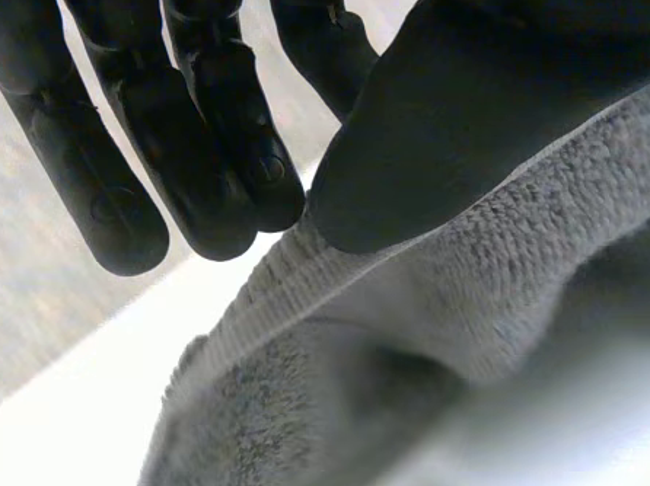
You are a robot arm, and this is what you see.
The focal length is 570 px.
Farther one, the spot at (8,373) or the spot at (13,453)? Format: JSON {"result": "spot at (8,373)"}
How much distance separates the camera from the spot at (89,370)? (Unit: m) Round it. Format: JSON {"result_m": 0.55}
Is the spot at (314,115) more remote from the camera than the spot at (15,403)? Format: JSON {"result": true}
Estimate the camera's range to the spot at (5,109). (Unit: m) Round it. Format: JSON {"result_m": 0.58}
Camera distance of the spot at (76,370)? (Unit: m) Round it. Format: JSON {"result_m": 0.57}
